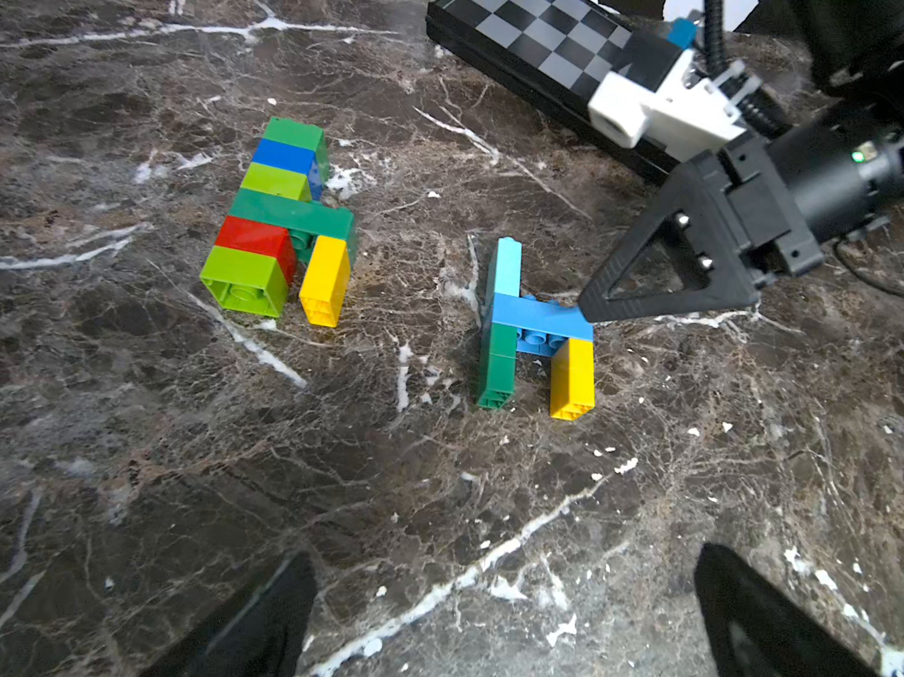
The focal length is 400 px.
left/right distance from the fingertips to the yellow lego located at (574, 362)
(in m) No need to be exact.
right: 0.04 m
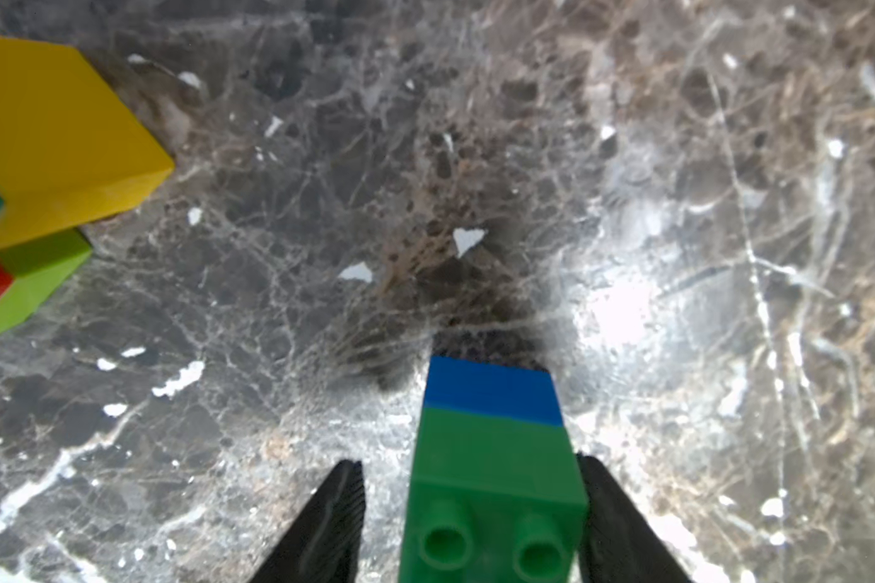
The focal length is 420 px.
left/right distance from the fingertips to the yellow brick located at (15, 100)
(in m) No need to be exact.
left: 0.08 m
